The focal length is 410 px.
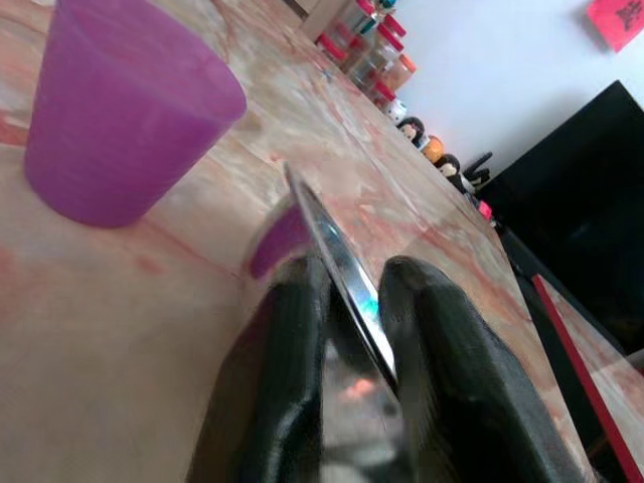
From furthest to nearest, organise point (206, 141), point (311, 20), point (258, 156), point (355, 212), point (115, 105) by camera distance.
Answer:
1. point (311, 20)
2. point (355, 212)
3. point (258, 156)
4. point (206, 141)
5. point (115, 105)

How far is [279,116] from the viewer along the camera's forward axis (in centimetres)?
44.3

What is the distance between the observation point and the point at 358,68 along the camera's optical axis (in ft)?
4.76

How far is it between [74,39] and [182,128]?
4.3cm

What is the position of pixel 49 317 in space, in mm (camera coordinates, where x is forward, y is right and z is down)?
(151, -103, 28)

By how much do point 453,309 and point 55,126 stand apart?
6.36 inches

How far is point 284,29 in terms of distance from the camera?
74.6cm

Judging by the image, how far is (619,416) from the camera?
0.64 metres

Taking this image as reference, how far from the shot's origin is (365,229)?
41.1 centimetres

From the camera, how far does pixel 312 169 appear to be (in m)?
0.41

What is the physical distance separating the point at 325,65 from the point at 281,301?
31.18 inches

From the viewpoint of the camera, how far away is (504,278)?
70.3 centimetres

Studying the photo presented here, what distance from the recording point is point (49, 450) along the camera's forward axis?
126 millimetres

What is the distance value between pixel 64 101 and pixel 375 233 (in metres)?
0.31

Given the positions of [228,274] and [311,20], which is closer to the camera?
[228,274]

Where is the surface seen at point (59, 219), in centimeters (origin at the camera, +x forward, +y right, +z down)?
(18.1, -11.9, -0.9)

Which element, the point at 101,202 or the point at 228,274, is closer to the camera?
the point at 101,202

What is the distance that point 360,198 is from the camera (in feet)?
1.50

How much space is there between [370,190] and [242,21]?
320 mm

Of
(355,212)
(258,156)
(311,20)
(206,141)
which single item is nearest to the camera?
(206,141)

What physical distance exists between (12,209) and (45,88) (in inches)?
2.14

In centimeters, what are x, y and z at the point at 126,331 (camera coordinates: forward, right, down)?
(16.8, -8.3, 3.7)

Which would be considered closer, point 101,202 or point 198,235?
point 101,202
